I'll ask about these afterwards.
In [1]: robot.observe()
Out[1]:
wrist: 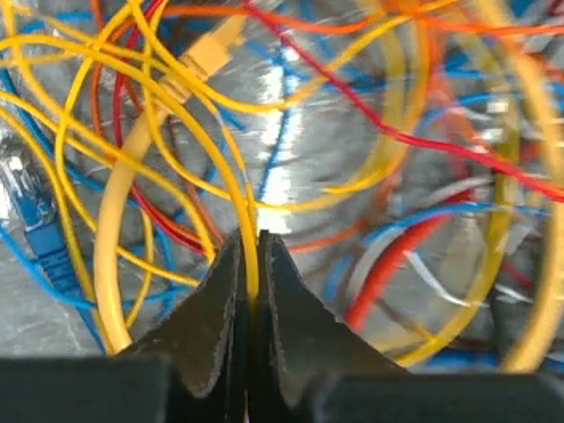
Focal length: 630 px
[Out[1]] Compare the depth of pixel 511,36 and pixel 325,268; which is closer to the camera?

pixel 511,36

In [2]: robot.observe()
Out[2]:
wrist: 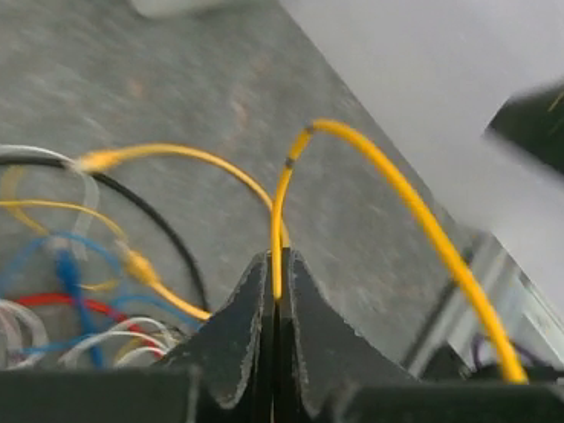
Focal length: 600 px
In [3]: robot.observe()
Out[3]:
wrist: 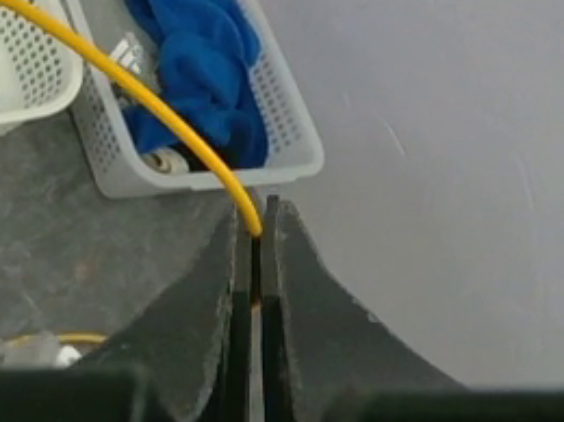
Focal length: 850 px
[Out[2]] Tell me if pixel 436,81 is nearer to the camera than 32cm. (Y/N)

N

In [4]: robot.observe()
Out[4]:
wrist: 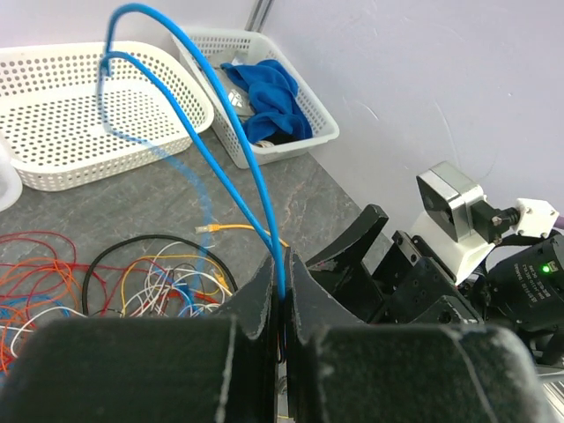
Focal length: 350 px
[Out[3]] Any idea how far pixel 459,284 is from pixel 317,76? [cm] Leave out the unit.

27.3

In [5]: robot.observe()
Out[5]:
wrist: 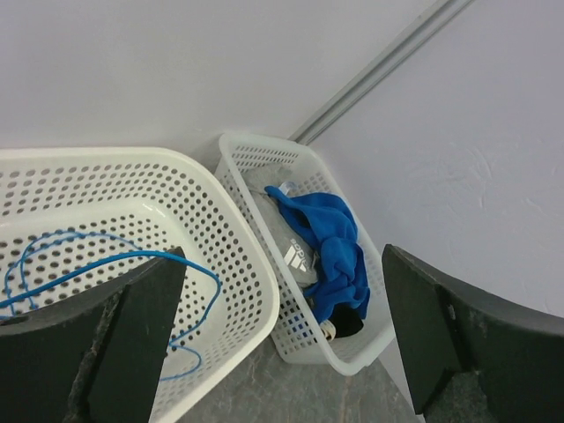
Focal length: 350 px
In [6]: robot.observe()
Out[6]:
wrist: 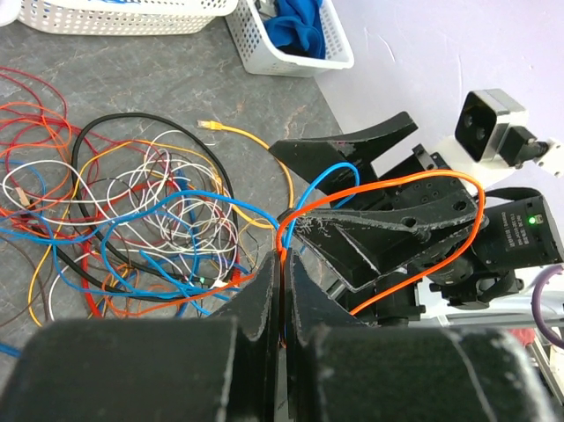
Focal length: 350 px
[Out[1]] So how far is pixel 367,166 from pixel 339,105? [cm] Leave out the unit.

2.3

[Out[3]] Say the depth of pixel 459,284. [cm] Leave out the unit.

90.2

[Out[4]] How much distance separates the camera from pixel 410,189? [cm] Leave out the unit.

76.0

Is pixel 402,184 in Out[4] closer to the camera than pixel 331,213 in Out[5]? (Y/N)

N

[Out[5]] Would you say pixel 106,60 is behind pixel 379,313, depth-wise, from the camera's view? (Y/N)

N

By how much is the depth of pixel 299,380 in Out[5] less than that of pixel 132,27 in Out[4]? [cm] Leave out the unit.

18.0

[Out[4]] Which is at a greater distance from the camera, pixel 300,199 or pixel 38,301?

pixel 300,199

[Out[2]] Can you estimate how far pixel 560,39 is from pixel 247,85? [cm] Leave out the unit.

33.4

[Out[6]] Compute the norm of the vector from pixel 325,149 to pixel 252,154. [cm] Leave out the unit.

35.5

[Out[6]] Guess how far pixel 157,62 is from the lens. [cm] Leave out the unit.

53.4

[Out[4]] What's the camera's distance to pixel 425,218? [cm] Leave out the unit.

25.7

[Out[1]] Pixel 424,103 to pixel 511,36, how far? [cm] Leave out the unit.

3.2

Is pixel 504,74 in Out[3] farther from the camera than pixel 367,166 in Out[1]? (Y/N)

Y

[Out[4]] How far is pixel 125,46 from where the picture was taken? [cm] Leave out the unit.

64.4

